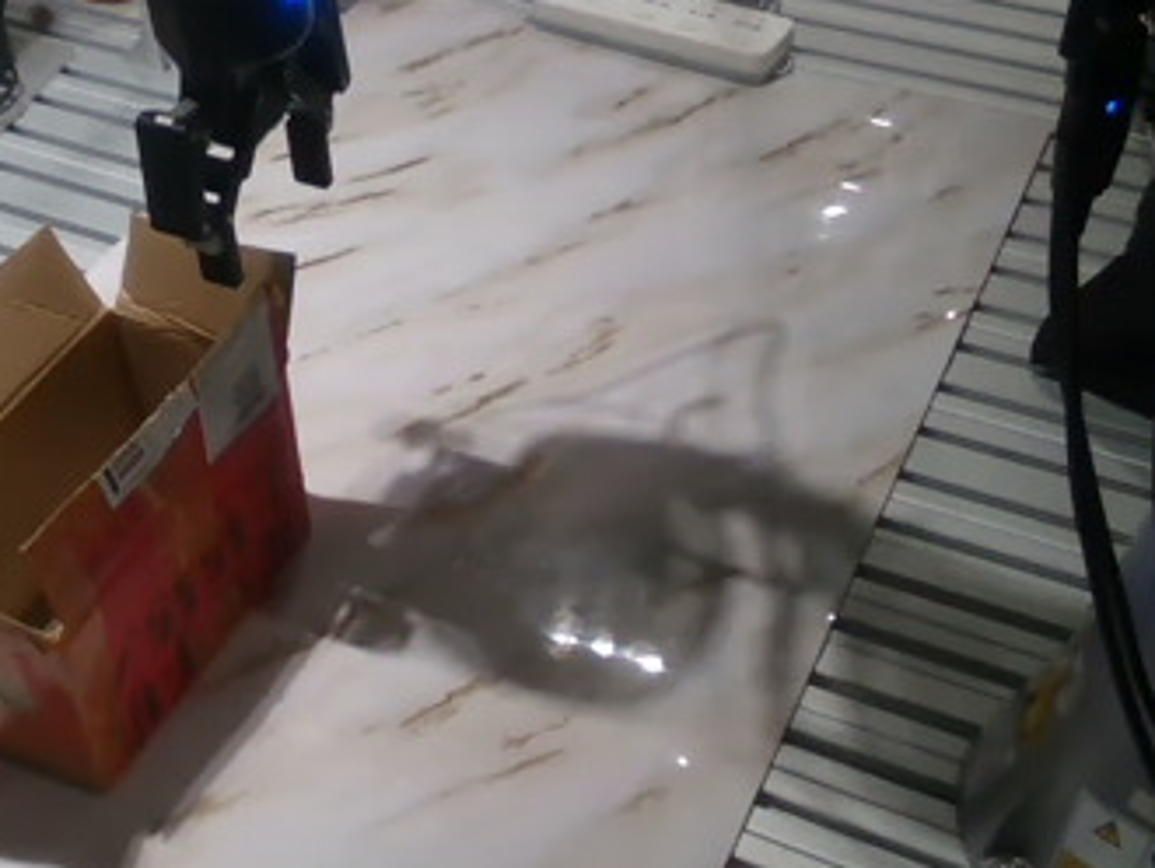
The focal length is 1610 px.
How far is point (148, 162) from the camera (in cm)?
73.7
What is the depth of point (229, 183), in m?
0.76
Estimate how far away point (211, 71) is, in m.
0.73
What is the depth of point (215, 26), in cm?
71.0
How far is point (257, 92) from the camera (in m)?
0.75
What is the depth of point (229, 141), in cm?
76.4
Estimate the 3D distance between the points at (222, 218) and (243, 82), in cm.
6.4
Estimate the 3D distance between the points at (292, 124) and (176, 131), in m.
0.13
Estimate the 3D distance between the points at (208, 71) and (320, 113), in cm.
10.2
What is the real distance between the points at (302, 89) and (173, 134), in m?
0.09
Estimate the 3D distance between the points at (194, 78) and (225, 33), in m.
0.03
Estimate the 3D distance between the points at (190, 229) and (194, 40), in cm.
8.4
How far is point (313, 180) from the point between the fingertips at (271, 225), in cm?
4.2
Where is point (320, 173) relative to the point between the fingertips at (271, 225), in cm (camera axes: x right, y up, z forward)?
2.4, 3.2, 1.8
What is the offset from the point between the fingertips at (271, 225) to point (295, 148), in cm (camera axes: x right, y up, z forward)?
1.1, 4.3, 1.4
